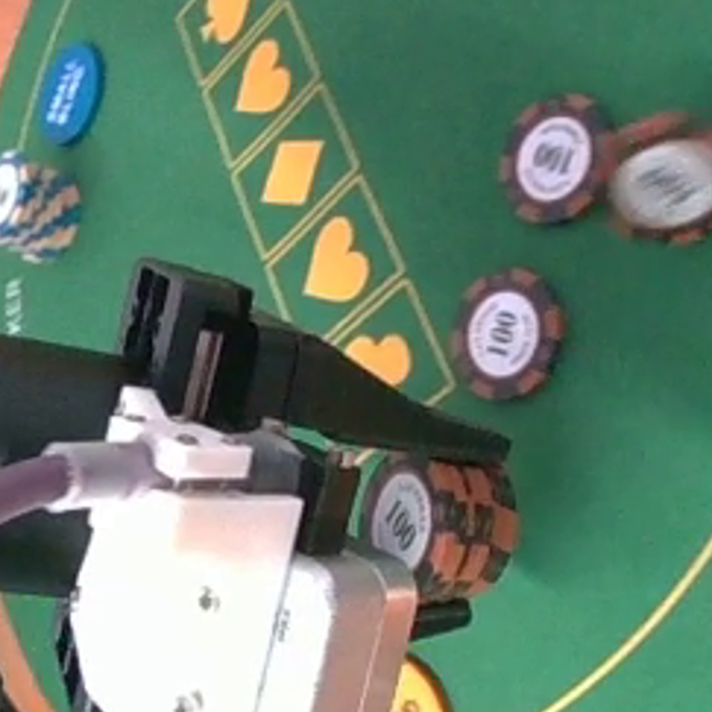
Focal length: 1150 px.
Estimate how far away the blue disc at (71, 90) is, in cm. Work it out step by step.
Actual span ≈ 4.8 cm
Edges: (59, 141), (83, 42)
Apparent span = √((83 − 59)² + (141 − 42)²) = 102 px
Distance from the camera = focal length × actual span / apparent span = 1150 × 4.8 / 102 = 54.1 cm
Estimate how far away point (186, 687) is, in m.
0.195
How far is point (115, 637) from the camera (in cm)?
20.4
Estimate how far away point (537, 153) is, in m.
0.347
